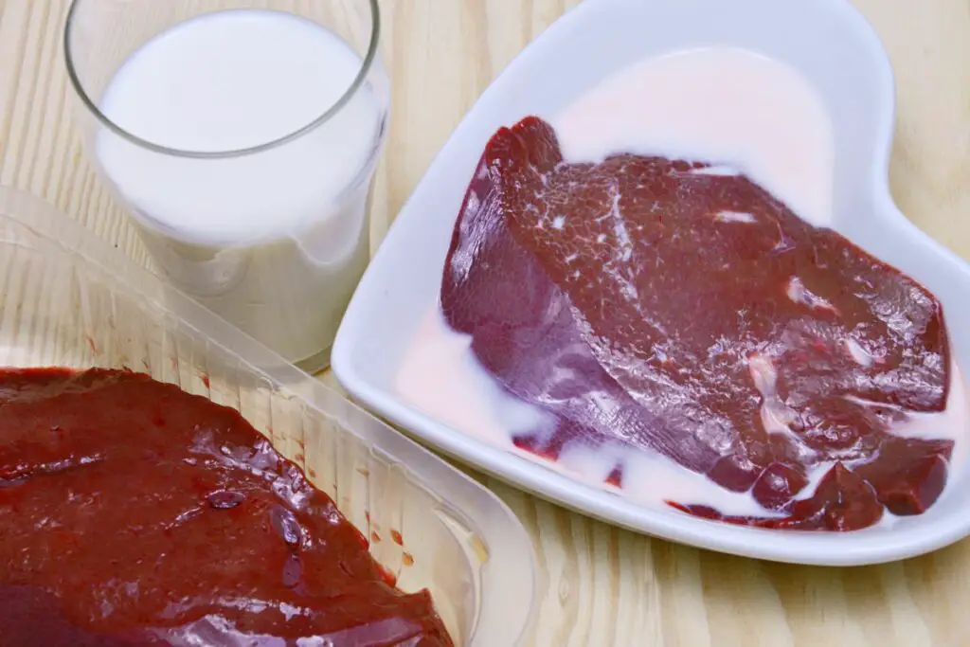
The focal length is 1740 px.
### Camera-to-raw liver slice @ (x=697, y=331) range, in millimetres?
Around 462 millimetres.

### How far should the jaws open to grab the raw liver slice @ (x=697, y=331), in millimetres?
Around 86 millimetres.

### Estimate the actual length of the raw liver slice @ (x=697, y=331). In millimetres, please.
Around 145 millimetres.

